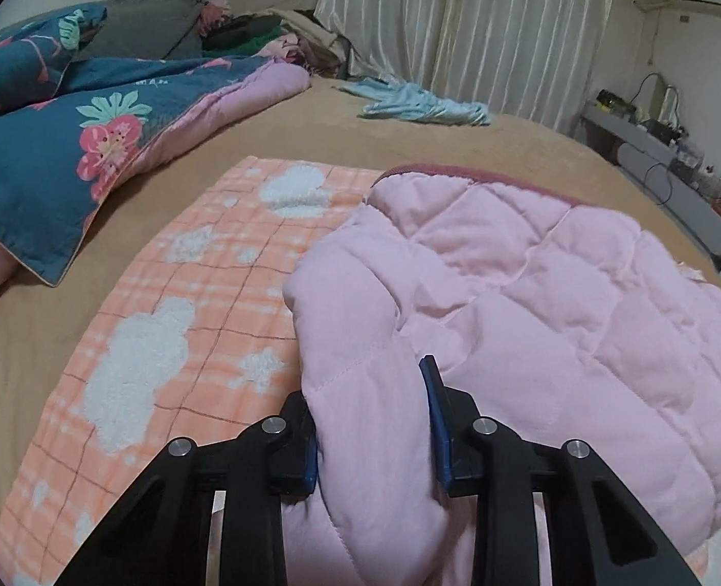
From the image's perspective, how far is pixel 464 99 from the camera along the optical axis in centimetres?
200.1

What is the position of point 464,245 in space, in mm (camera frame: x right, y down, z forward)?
(62, -29, 182)

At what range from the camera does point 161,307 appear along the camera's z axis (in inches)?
9.49

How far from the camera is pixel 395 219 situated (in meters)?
0.204

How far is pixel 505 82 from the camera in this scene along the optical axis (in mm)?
1823

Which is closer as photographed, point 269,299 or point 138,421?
point 138,421

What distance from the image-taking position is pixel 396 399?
0.096 m

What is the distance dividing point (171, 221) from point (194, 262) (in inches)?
4.11

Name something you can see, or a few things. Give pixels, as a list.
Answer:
- pink quilted padded garment [557,293]

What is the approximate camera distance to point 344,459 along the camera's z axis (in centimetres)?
8.0

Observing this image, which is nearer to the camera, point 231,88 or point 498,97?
point 231,88

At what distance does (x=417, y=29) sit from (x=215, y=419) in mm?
2511

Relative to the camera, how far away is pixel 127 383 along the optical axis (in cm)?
18.3

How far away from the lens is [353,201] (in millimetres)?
372

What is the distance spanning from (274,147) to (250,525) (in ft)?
1.899

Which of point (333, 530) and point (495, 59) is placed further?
point (495, 59)

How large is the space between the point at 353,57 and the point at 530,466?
2514mm

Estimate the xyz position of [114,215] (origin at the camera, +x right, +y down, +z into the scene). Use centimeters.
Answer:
(-35.5, -10.9, 34.1)
